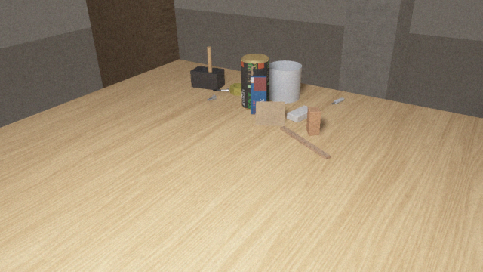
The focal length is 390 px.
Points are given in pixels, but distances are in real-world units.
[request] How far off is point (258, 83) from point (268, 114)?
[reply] approximately 73mm
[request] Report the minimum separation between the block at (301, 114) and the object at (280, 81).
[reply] approximately 56mm
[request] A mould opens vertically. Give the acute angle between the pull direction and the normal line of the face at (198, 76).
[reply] approximately 90 deg
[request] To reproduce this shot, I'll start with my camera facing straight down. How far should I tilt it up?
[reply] approximately 62 deg
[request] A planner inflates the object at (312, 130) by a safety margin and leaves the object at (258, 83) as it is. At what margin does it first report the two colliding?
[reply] approximately 113mm
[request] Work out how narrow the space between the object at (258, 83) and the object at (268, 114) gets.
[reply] approximately 7mm
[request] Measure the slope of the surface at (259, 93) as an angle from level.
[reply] approximately 90 deg
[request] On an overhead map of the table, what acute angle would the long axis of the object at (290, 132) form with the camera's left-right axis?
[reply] approximately 60 deg
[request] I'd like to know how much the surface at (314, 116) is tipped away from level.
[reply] approximately 90 deg
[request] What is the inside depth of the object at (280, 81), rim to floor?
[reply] approximately 82mm
